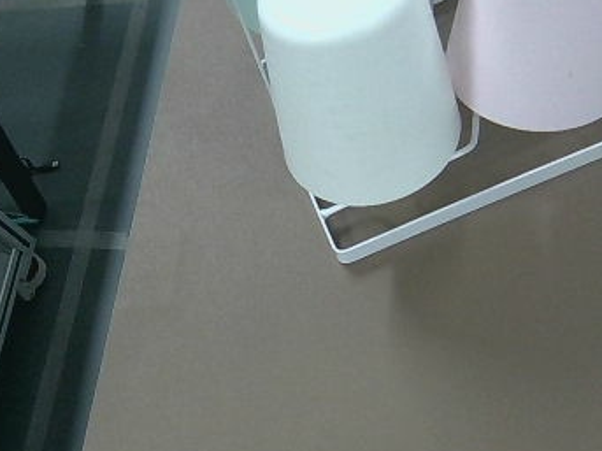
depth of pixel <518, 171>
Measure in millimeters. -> The camera is 421 millimeters from pixel <518, 171>.
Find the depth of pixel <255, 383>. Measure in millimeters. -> It's 399 millimeters away.
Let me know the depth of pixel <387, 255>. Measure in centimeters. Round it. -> Maybe 41 centimeters.
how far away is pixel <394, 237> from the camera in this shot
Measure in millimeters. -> It's 411 millimeters away.
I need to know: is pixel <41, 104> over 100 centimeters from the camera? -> yes
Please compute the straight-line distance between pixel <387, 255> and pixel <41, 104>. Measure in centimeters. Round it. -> Around 137 centimeters.
